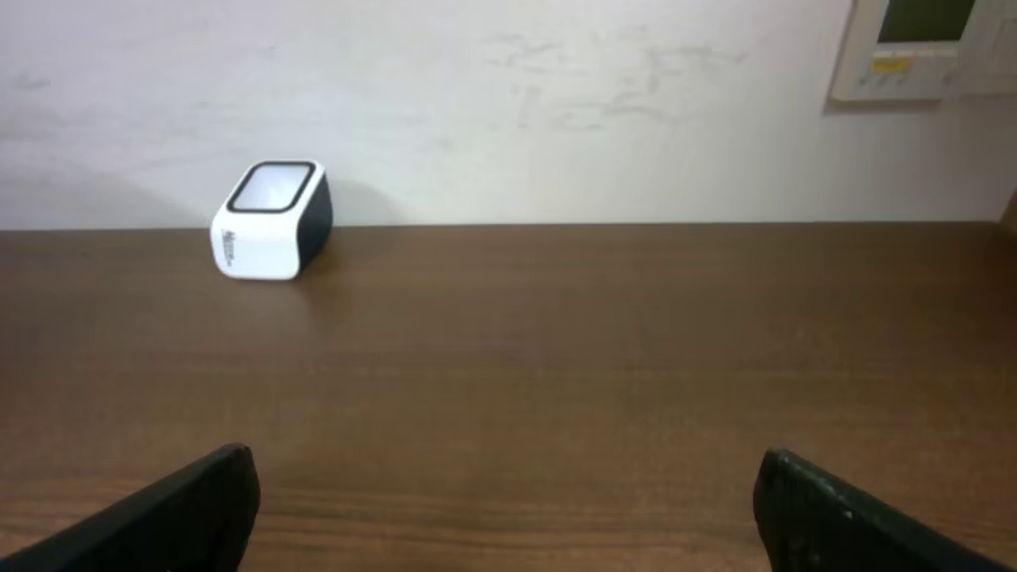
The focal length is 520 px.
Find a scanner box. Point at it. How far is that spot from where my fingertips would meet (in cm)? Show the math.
Where the fingertips would meet: pixel (502, 473), depth ≈ 9.5 cm
Scanner box: pixel (272, 220), depth ≈ 49.7 cm
Forward = object depth - fingertip depth = 49.7 - 9.5 = 40.2 cm
Right of the fingertips ≈ -22.4 cm
Down from the fingertips ≈ -9.7 cm
Total distance = √(forward² + right² + down²) = √(40.2² + (-22.4)² + (-9.7)²) = 47.0 cm
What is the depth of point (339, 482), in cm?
30.2
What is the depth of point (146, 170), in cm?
61.6
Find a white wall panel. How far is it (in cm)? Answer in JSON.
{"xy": [930, 48], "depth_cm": 53.2}
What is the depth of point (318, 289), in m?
0.501
